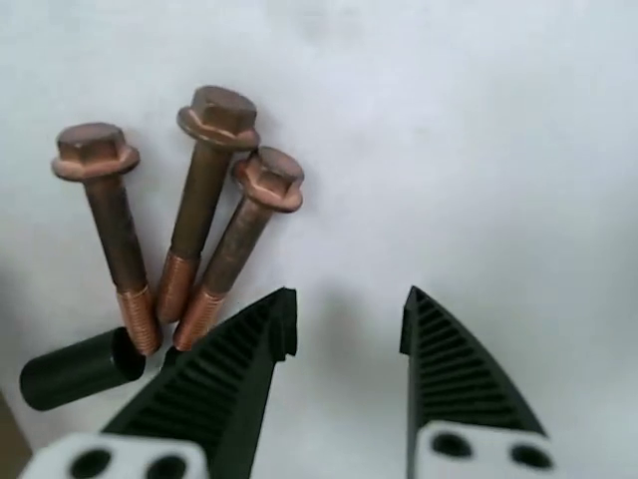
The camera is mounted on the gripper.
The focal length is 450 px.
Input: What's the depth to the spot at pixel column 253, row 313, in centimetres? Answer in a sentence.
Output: The z-distance from the camera to the spot at pixel column 253, row 313 is 11.7 centimetres.
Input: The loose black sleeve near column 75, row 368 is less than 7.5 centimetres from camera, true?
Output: Nope
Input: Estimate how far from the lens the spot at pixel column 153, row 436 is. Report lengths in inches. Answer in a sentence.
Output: The spot at pixel column 153, row 436 has a depth from the camera of 3.2 inches.
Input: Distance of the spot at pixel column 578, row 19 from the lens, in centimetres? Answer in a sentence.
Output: In this image, the depth of the spot at pixel column 578, row 19 is roughly 11.9 centimetres.
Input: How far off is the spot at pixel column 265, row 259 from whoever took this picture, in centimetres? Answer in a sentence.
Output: Seen from the camera, the spot at pixel column 265, row 259 lies at a depth of 14.7 centimetres.
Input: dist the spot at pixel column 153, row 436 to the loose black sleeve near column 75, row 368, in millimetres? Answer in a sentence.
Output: In the real scene, the spot at pixel column 153, row 436 and the loose black sleeve near column 75, row 368 are separated by 81 millimetres, point to point.
